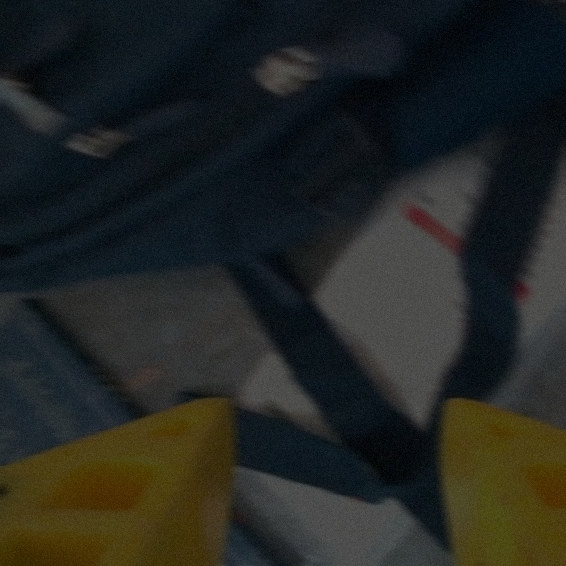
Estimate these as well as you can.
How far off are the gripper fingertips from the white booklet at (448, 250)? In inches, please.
5.1 in
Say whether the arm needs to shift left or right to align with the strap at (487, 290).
right
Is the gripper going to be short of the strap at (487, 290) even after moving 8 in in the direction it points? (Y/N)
N
